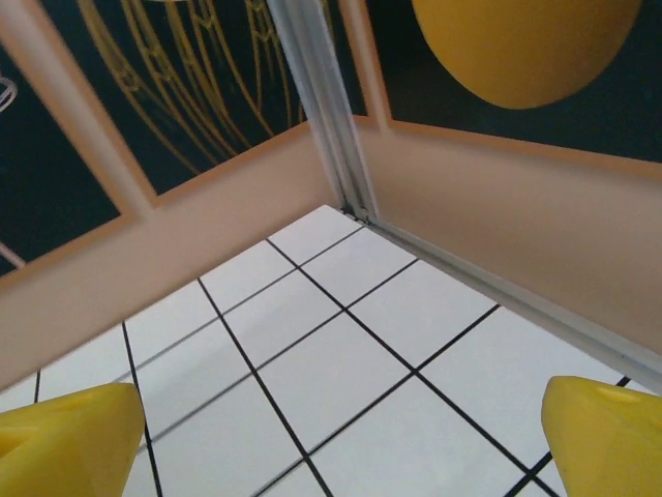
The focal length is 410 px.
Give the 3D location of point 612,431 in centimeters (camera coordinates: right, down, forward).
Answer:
(4.9, 3.1, 7.0)

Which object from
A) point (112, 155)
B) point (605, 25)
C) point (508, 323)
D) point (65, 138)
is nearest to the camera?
point (605, 25)

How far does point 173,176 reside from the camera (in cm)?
46.6

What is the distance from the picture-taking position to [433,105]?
0.386 metres

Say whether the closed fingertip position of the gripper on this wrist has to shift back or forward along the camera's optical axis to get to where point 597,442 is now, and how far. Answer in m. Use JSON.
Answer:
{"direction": "back", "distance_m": 0.019}

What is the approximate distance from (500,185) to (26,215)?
18.07 inches

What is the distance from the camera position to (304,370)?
1.130 ft

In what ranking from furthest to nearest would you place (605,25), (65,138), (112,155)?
(112,155) → (65,138) → (605,25)

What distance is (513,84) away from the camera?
1.000 ft

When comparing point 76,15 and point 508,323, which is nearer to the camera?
point 508,323

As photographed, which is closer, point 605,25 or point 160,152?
point 605,25

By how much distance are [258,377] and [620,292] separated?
0.296 m

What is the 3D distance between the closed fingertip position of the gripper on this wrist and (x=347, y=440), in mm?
213

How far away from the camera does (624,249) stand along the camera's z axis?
0.288 metres

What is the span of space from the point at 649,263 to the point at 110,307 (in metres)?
0.524

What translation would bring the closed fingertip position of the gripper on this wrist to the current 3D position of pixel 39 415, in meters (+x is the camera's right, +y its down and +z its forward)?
(-0.056, -0.004, -0.019)

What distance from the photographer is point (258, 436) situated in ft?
1.006

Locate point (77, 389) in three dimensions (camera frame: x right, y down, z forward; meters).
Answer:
(-0.258, 0.139, 0.412)

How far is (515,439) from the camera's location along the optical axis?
0.821ft

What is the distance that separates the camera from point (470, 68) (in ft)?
1.087

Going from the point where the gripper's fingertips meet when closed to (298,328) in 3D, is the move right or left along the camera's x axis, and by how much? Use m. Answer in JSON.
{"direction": "left", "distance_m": 0.033}

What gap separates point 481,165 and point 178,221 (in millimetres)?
343

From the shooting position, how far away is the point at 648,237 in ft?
0.889

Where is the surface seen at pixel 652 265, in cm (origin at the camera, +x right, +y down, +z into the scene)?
(22.0, 0.9, 27.7)

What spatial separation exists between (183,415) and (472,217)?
1.067 feet

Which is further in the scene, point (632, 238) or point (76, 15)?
point (76, 15)

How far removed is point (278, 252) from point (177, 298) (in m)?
0.134
